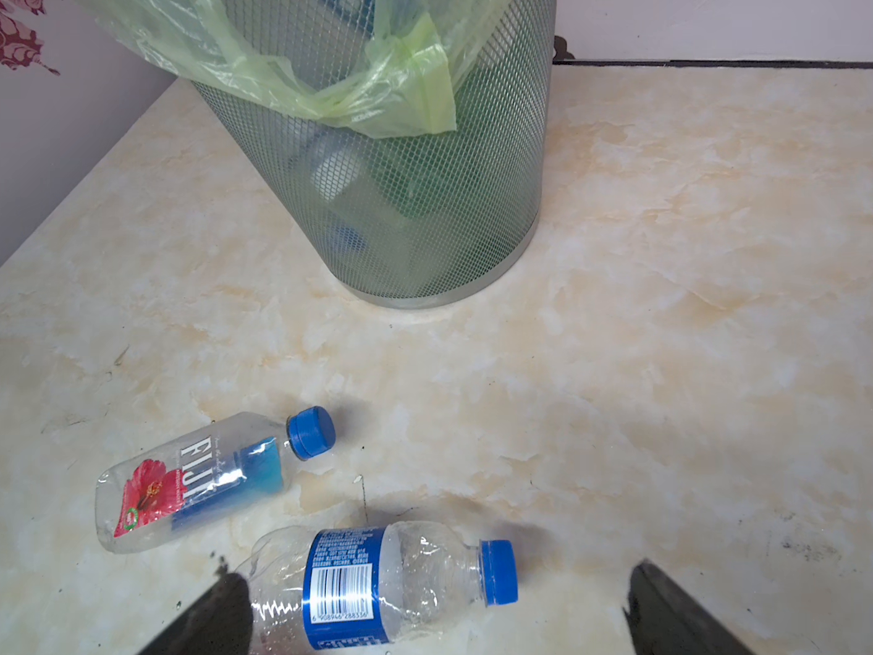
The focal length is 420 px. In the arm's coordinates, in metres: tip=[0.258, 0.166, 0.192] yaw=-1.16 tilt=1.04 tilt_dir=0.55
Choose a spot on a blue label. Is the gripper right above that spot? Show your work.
Blue label: pixel (341, 606)
Where the gripper would land: (501, 612)
Error right in the picture ≈ -0.077 m
Error up in the picture ≈ 0.002 m
Picture right, in the arm's axes = (cos(yaw), sin(yaw)) = (cos(-1.16), sin(-1.16)) = (0.399, -0.917)
Picture up, in the arm's axes = (-sin(yaw), cos(yaw)) = (0.917, 0.399)
Move = error right × picture right + error up × picture up = -0.077 × (0.399, -0.917) + 0.002 × (0.917, 0.399) = (-0.029, 0.071) m
Target = tip + move = (0.258, 0.166) + (-0.029, 0.071) = (0.229, 0.237) m
Distance to move = √((-0.029)² + 0.071²) = 0.077 m
Lined up (within 0.02 m)? 0.077 ≥ 0.02, so no
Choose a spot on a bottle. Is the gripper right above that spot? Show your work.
Bottle: pixel (189, 482)
Where the gripper would land: (501, 612)
Error right in the picture ≈ -0.189 m
Error up in the picture ≈ 0.068 m
Picture right, in the arm's axes = (cos(yaw), sin(yaw)) = (cos(-1.16), sin(-1.16)) = (0.399, -0.917)
Picture up, in the arm's axes = (-sin(yaw), cos(yaw)) = (0.917, 0.399)
Move = error right × picture right + error up × picture up = -0.189 × (0.399, -0.917) + 0.068 × (0.917, 0.399) = (-0.013, 0.200) m
Target = tip + move = (0.258, 0.166) + (-0.013, 0.200) = (0.245, 0.366) m
Distance to move = √((-0.013)² + 0.200²) = 0.200 m
Lined up (within 0.02 m)? 0.200 ≥ 0.02, so no
